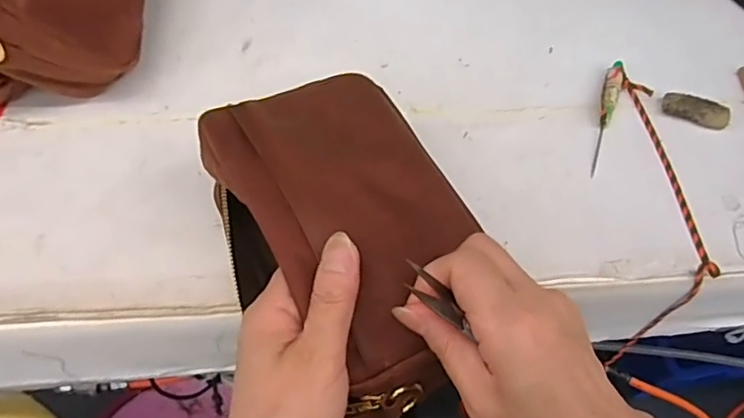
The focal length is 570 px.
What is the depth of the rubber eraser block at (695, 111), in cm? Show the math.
Opposite edges: (661, 98), (730, 121)
Actual size ≈ 5.8 cm
Apparent size = √((730 - 661)² + (121 - 98)²) = 73 px
Distance = focal length × actual size / apparent size = 570 × 5.8 / 73 = 45.3 cm
